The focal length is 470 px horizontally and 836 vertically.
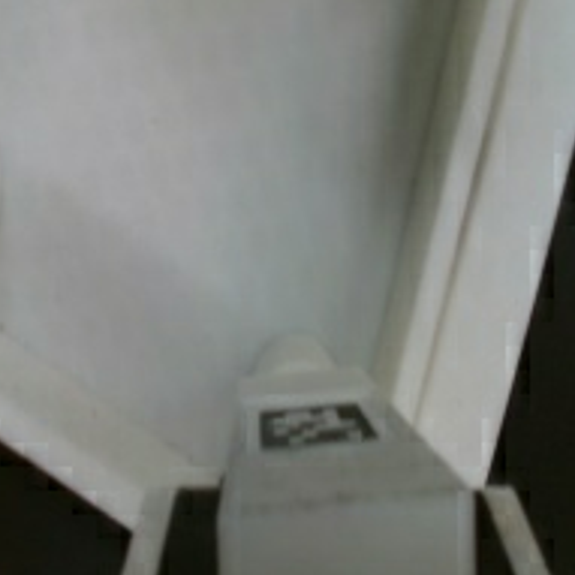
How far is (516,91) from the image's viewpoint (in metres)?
0.121

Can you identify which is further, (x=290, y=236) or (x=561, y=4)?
(x=290, y=236)

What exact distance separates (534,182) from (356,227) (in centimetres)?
5.0

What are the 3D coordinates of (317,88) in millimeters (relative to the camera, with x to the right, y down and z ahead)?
(9, -34, 146)

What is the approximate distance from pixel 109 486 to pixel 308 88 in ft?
0.279

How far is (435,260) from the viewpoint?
0.405ft

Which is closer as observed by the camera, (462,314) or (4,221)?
(462,314)

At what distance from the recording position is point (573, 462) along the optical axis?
15.6 centimetres

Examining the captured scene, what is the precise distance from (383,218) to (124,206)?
8.0 centimetres

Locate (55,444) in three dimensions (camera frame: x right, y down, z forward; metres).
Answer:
(-0.060, 0.023, 0.126)

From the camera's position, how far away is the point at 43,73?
144 mm

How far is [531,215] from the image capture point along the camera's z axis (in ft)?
0.401

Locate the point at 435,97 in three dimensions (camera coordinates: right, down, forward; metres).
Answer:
(0.046, -0.033, 0.146)

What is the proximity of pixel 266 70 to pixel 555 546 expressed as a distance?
12.9cm

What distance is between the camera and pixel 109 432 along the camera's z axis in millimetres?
140

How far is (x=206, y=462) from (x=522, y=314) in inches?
3.75

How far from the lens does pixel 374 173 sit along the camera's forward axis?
0.147m

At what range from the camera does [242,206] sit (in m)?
0.147

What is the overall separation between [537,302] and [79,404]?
14.3 cm

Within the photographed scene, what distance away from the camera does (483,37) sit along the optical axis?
0.397 ft

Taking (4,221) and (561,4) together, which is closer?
(561,4)
